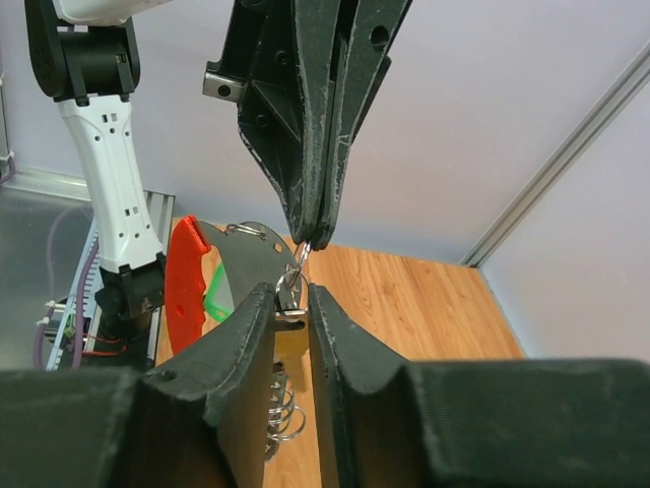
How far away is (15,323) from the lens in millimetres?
548

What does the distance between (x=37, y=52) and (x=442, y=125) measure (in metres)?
0.652

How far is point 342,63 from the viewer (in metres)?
0.161

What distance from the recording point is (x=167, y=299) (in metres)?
0.242

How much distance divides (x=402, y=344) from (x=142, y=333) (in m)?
0.445

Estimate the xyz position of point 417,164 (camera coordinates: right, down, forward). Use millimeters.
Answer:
(182, -158, 876)

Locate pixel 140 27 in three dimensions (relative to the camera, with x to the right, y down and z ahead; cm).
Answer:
(-27.2, -31.8, 61.9)

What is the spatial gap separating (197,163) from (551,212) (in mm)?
717

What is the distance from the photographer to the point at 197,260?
20.9 centimetres

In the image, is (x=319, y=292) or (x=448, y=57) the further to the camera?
(x=448, y=57)

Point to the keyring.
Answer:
(290, 286)

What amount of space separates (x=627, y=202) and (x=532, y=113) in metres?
0.226

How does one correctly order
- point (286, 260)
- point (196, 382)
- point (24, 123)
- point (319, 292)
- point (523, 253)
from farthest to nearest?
point (523, 253)
point (24, 123)
point (286, 260)
point (319, 292)
point (196, 382)

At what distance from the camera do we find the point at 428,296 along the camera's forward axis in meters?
0.914

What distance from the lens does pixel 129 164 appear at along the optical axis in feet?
1.552

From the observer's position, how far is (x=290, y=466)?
564mm

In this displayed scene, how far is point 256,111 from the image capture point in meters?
0.198

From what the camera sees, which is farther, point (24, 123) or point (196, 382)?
point (24, 123)
